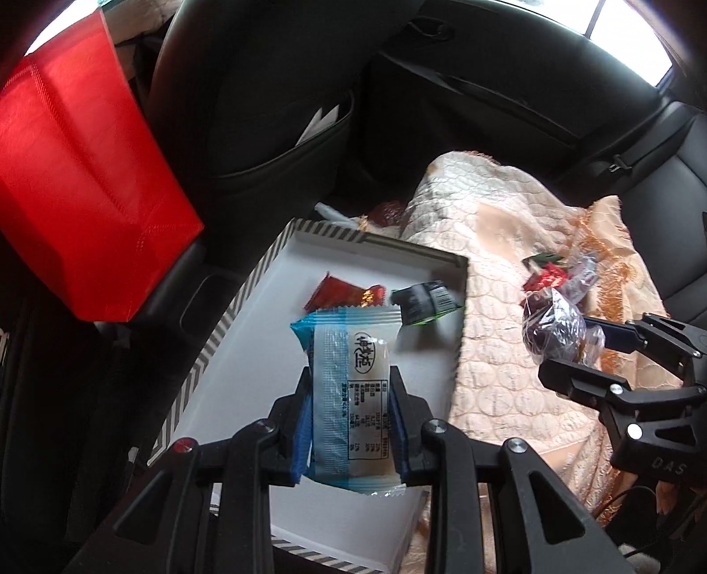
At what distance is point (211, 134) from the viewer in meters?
0.20

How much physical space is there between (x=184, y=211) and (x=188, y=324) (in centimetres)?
12.4

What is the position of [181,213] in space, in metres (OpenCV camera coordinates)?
(-0.177, -0.079, 0.234)

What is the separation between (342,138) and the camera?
1.570 ft

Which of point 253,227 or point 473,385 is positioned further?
point 253,227

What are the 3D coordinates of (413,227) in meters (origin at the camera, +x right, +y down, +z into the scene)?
(0.095, -0.094, 0.417)

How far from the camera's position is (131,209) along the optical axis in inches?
6.63

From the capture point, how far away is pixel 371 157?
0.75 meters

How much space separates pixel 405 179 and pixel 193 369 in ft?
2.48

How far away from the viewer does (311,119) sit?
344 mm

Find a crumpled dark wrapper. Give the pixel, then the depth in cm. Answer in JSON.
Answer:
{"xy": [421, 303], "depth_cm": 26.1}

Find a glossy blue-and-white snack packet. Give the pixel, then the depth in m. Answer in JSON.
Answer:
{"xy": [350, 393], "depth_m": 0.097}

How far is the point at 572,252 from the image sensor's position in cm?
38.7

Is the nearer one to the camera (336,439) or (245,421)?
(336,439)

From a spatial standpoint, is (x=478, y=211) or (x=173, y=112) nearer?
(x=173, y=112)

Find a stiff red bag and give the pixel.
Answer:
(78, 186)

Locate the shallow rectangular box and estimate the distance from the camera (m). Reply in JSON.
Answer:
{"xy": [229, 322], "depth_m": 0.255}

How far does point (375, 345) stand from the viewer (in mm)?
106

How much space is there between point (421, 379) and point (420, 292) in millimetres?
86

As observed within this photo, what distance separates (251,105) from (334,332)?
0.24m

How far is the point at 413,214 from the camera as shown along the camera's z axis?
426 millimetres
